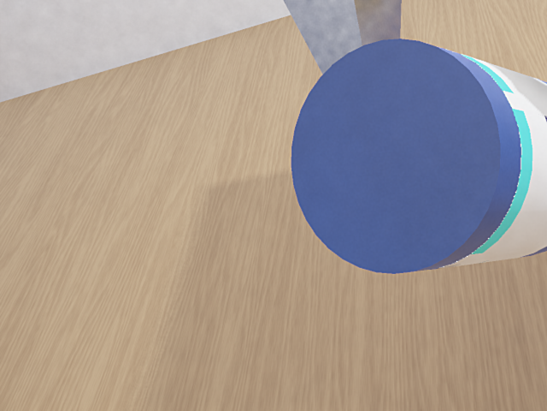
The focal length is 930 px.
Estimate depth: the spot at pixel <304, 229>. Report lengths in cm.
229 centimeters.
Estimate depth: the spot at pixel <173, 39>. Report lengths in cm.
361 centimeters.
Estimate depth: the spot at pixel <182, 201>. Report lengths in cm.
258 centimeters.
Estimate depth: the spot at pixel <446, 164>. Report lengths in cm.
24 centimeters.
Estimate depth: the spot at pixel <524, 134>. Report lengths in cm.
25 centimeters.
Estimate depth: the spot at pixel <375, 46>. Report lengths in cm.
26 centimeters.
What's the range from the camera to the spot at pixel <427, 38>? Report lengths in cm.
304 centimeters.
